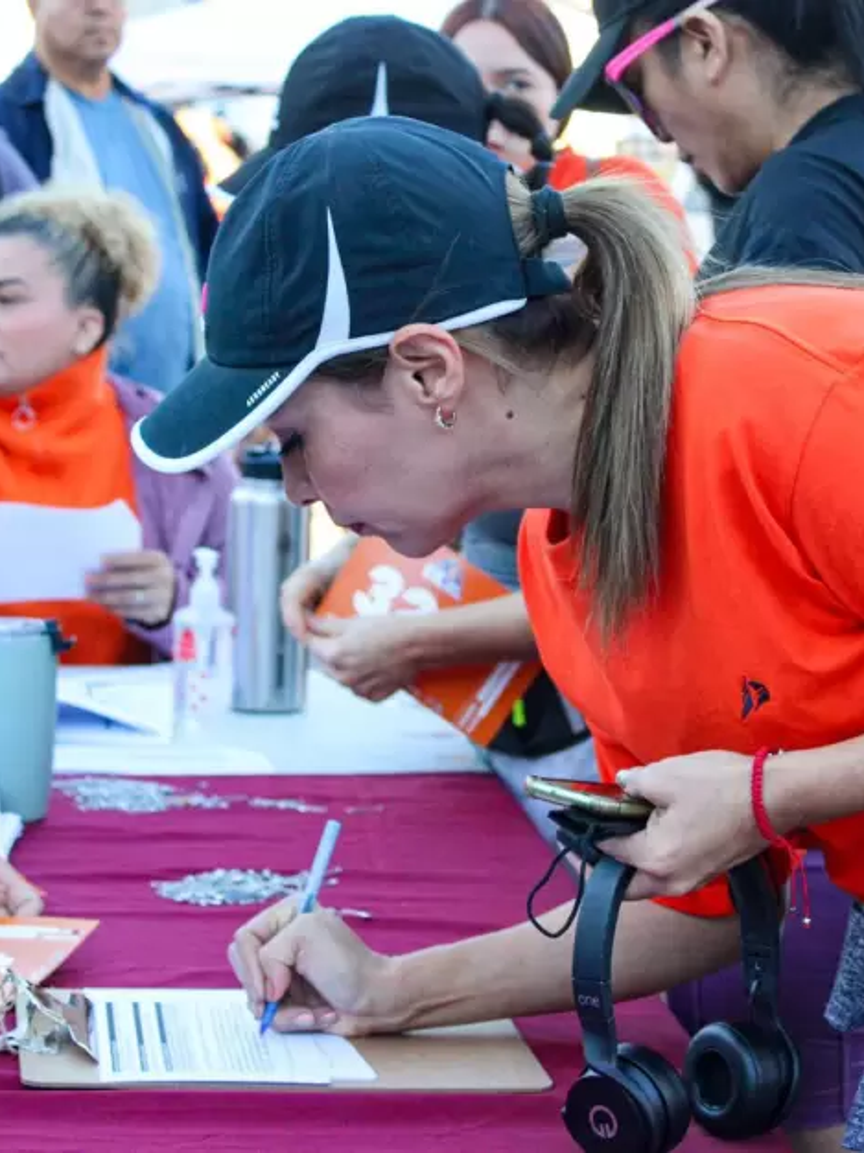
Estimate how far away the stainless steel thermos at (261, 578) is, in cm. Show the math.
Edges: (269, 450), (266, 714)
Real span across the view ≈ 36.0 cm
Span in pixels = √((269 − 266)² + (714 − 450)²) = 264 px
Focal length ≈ 1780 px
Distance = focal length × real span / span in pixels = 1780 × 36.0 / 264 = 242.7 cm
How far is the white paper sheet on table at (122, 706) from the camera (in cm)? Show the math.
Edges: (58, 701), (174, 701)
Real span across the view ≈ 15.8 cm
Span in pixels = 174 − 58 = 116 px
Distance = focal length × real span / span in pixels = 1780 × 15.8 / 116 = 242.4 cm
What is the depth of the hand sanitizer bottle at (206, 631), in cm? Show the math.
Edges: (200, 548), (200, 728)
Real span across the view ≈ 24.5 cm
Span in pixels = 728 − 548 = 180 px
Distance = focal length × real span / span in pixels = 1780 × 24.5 / 180 = 242.3 cm
